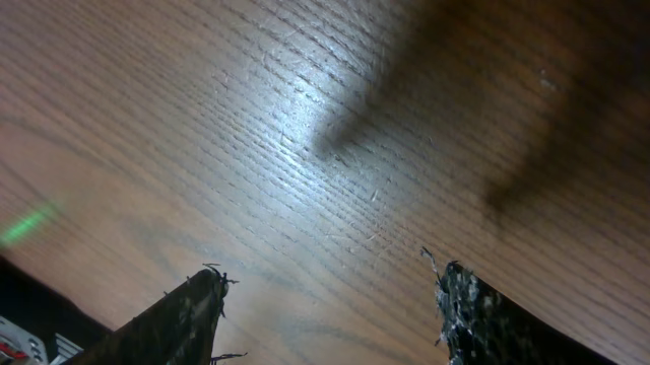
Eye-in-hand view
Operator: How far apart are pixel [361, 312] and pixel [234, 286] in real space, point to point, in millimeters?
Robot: 70 mm or so.
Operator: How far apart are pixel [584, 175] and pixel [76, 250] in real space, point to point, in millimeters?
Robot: 272 mm or so.
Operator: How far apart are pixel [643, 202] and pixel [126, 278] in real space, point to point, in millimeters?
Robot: 257 mm or so.
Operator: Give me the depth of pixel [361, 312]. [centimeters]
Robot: Looks like 15.5 cm.
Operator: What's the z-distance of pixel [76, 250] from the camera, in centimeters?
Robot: Depth: 21.7 cm.
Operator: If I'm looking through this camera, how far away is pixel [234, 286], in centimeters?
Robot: Pixel [234, 286] sits about 17.8 cm away.
